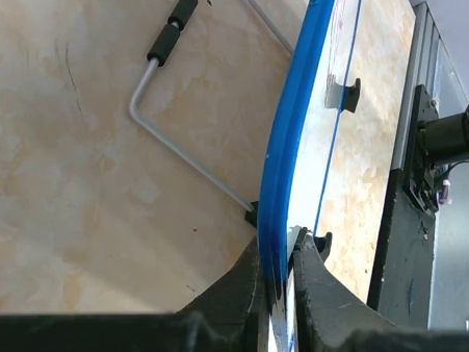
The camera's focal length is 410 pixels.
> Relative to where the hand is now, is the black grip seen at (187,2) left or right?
left
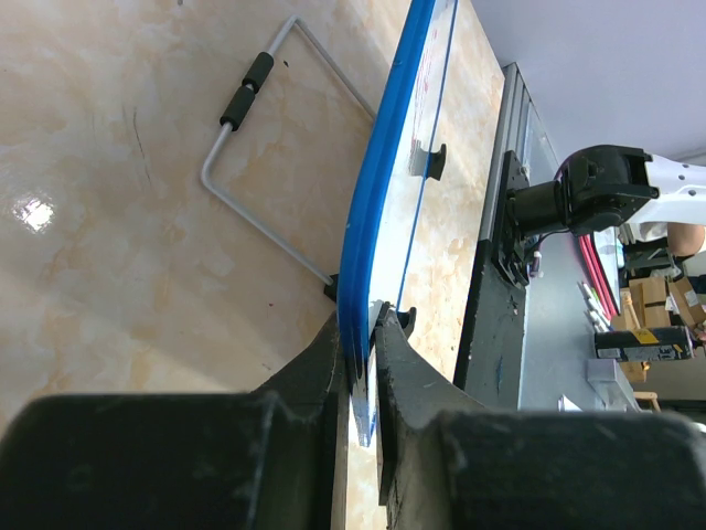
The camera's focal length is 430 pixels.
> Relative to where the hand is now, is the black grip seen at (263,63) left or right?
left
